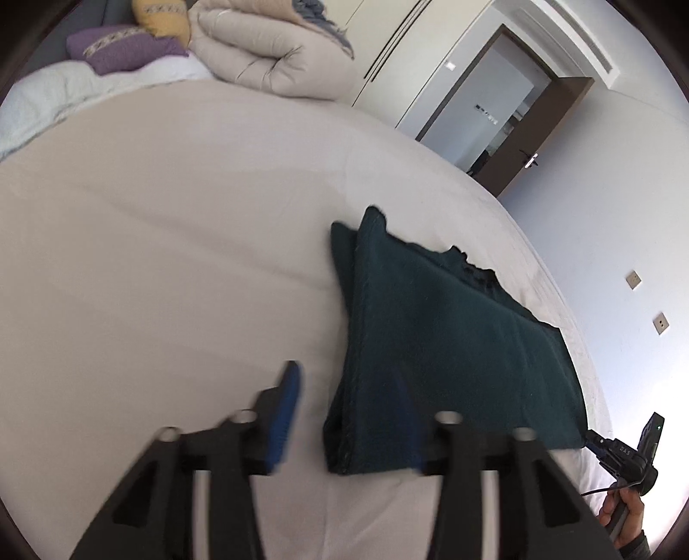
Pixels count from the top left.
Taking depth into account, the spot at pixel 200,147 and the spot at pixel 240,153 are 0.058 m apart.
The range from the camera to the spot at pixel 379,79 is 1.579 m.
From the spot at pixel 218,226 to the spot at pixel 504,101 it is 4.020 m.
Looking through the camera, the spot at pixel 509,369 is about 0.235 m away.
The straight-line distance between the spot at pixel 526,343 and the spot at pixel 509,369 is 0.089 m.
